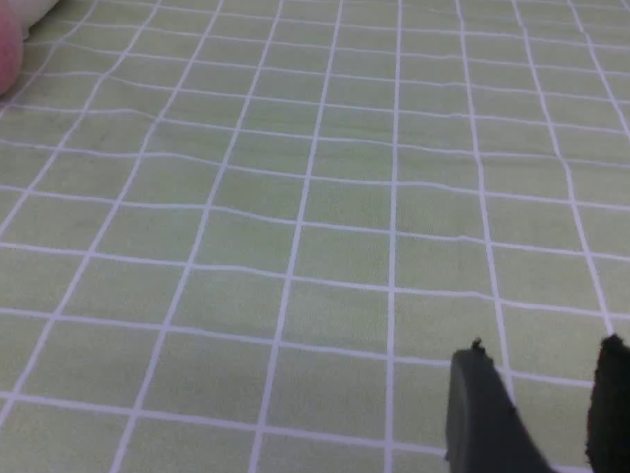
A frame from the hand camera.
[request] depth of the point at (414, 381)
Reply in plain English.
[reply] In this image, the depth of the point at (414, 381) is roughly 25.3 cm.
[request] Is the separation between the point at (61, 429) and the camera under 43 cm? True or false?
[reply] true
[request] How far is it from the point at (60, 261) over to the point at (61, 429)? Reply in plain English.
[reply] The direct distance between the point at (60, 261) and the point at (61, 429) works out to 8.9 cm.
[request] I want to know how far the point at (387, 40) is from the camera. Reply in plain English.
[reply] In this image, the depth of the point at (387, 40) is roughly 47.0 cm.
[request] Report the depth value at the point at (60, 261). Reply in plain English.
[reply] From where the picture was taken, the point at (60, 261) is about 29.3 cm away.
